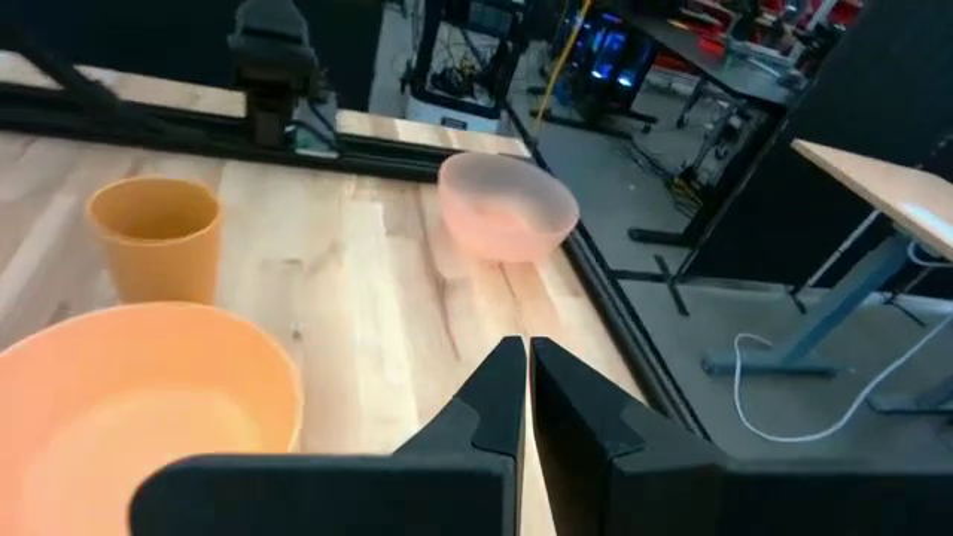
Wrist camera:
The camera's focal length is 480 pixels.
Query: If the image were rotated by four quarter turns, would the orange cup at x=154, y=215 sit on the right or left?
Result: left
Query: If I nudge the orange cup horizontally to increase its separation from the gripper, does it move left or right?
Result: left
